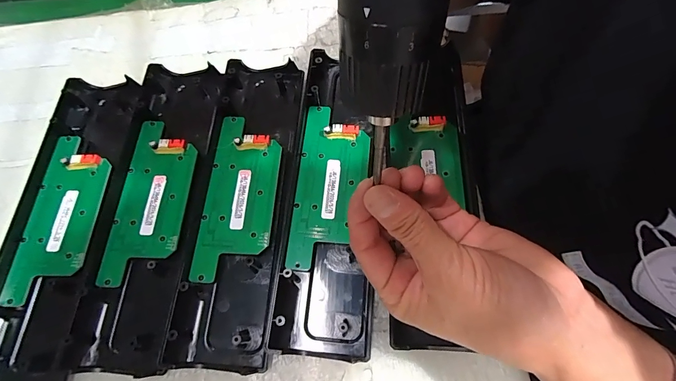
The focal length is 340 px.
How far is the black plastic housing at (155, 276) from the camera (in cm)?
27.1
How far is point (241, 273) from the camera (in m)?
0.26
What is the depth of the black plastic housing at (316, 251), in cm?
26.8
